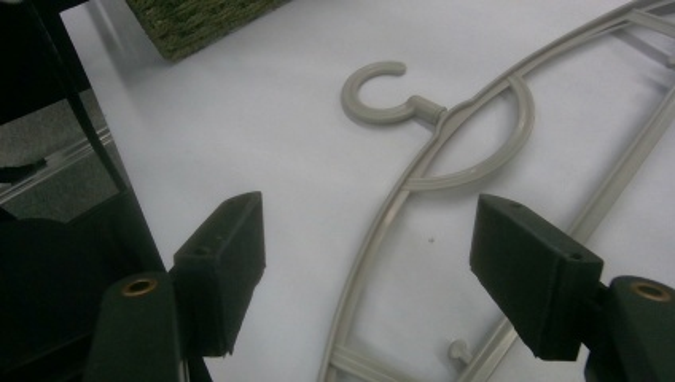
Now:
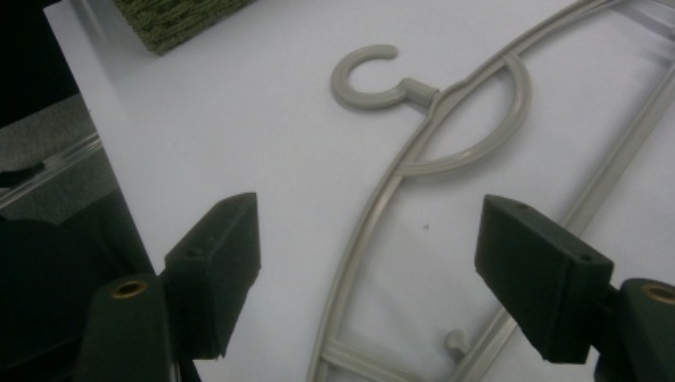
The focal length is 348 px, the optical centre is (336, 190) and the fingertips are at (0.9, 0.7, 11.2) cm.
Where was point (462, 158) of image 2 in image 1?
[468, 175]
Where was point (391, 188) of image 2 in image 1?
[399, 202]
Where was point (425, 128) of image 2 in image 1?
[432, 144]
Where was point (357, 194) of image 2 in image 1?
[365, 207]
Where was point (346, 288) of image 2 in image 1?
[354, 298]
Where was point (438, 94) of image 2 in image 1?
[445, 112]
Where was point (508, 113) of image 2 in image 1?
[512, 133]
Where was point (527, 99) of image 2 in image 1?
[531, 119]
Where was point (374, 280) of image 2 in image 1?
[382, 291]
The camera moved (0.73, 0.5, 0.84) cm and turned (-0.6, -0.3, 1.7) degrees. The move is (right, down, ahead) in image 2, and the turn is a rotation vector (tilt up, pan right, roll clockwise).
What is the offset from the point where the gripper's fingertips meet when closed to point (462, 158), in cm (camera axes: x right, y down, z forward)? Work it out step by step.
In image 1: (468, 175)
Lens distortion: small
With the camera's turn undone = (468, 175) rotated by (0.6, 0.3, -1.7) degrees = (470, 167)
Shift in y = 167 − 158 = 9 px, too small to triangulate
Depth ≈ 19.8 cm
Right of the camera = (x − centre x) × depth ÷ focal length = (462 − 336) × 19.8 ÷ 348 = 7.2 cm
Down from the camera = (y − centre y) × depth ÷ focal length = (158 − 190) × 19.8 ÷ 348 = -1.8 cm
From the fingertips = (right, down, depth) − fingertips = (7.2, -1.8, 19.8) − (0.9, 0.7, 11.2) = (6.3, -2.5, 8.6) cm
Would closing now pinch that exact spot? no
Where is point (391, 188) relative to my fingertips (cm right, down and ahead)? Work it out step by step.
In image 1: (399, 202)
Lens distortion: small
With the camera's turn undone = (399, 202) rotated by (0.6, 0.3, -1.7) degrees = (401, 196)
Shift in x = 401 − 391 = 10 px
Pixels from centre = 401 − 336 = 65 px
Depth = (focal length × move right − pixels from centre × move ahead) ÷ shift = (348 × 0.73 − 65 × 0.84) ÷ 10 = (254.04 − 54.6) ÷ 10 = 199.44 ÷ 10 = 19.9 cm
Right of the camera = (x − centre x) × depth ÷ focal length = (391 − 336) × 19.9 ÷ 348 = 3.1 cm
Down from the camera = (y − centre y) × depth ÷ focal length = (188 − 190) × 19.9 ÷ 348 = -0.1 cm
From the fingertips = (right, down, depth) − fingertips = (3.1, -0.1, 19.9) − (0.9, 0.7, 11.2) = (2.2, -0.8, 8.7) cm
Would closing now pinch that exact spot? no
